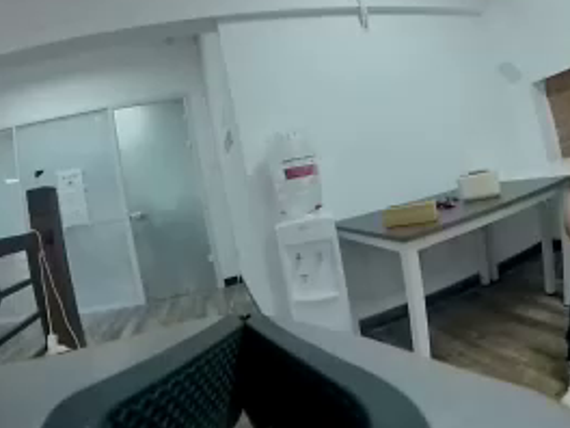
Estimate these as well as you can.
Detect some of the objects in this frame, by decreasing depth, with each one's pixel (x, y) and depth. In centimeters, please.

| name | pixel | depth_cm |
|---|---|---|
| white water dispenser | [307, 241] | 158.4 |
| yellow box | [422, 212] | 131.4 |

